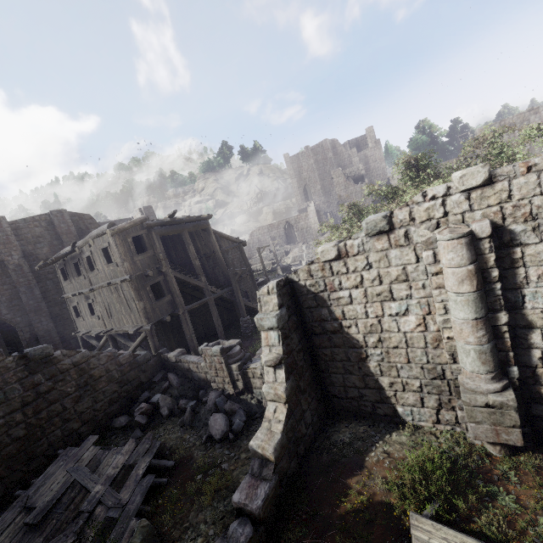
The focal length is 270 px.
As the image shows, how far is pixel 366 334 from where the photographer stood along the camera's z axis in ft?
26.6

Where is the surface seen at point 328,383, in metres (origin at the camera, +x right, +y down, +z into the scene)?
(1.97, 3.86, 9.33)

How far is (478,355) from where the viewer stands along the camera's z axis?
6.15 m

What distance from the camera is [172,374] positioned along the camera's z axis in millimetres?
13820

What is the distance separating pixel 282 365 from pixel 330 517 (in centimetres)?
353

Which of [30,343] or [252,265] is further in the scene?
[252,265]

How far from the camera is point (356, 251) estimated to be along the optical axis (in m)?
7.56

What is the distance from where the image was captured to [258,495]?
6352 mm

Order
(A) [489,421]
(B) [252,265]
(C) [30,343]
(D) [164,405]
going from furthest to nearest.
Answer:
(B) [252,265]
(C) [30,343]
(D) [164,405]
(A) [489,421]

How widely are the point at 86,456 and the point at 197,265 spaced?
11182mm

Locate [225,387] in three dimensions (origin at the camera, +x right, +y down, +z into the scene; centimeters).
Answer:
(-202, 506, 1185)

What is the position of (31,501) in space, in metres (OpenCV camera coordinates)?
(-6.94, 6.64, 7.86)

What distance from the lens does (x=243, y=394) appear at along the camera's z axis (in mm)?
11680

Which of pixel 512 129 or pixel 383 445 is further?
pixel 512 129

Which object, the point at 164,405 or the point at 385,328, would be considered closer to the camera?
the point at 385,328

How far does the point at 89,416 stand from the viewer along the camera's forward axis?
38.0 feet

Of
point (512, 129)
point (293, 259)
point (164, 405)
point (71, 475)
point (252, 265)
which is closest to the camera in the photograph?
point (71, 475)

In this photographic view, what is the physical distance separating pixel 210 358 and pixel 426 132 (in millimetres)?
83320

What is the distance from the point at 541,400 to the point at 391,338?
133 inches

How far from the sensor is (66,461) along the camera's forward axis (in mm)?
9094

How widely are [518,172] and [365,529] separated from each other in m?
8.08

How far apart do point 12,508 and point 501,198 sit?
1475cm

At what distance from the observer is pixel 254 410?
10852mm
